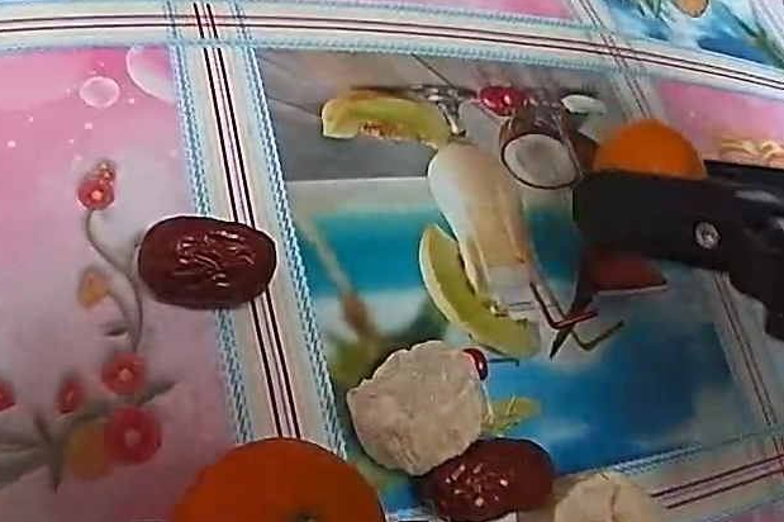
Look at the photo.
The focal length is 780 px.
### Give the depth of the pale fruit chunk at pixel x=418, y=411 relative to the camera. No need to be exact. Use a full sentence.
Along the camera's viewing axis, the pale fruit chunk at pixel x=418, y=411 is 15 cm out.

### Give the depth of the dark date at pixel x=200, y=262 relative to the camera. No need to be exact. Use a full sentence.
Along the camera's viewing axis, the dark date at pixel x=200, y=262 is 15 cm out.

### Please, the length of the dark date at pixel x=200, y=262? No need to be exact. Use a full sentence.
The real-world length of the dark date at pixel x=200, y=262 comes to approximately 3 cm.

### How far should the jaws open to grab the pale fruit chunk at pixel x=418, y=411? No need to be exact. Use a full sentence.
For the pale fruit chunk at pixel x=418, y=411, the width is 3 cm.

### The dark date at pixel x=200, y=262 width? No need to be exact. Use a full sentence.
A gripper closing on the dark date at pixel x=200, y=262 needs an opening of about 2 cm.

